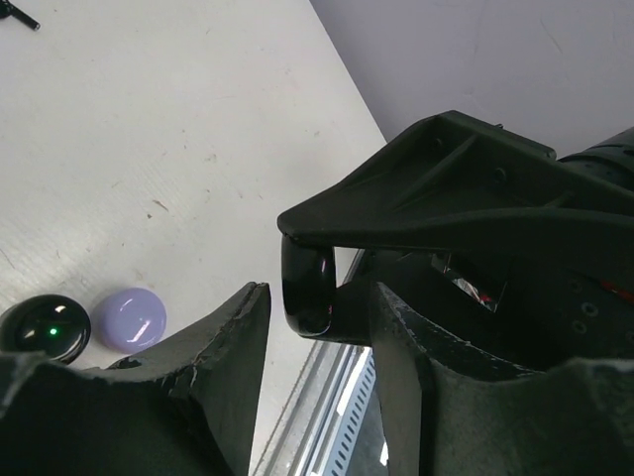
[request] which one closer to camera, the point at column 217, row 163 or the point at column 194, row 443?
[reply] point at column 194, row 443
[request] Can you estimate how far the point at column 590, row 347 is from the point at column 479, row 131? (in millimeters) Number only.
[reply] 90
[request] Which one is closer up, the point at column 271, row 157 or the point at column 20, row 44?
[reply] point at column 20, row 44
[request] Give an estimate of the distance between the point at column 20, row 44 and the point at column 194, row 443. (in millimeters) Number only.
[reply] 348
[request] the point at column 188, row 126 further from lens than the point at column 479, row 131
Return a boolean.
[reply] true
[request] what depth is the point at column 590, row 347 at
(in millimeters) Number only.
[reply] 142
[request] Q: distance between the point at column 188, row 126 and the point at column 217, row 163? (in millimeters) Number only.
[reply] 46
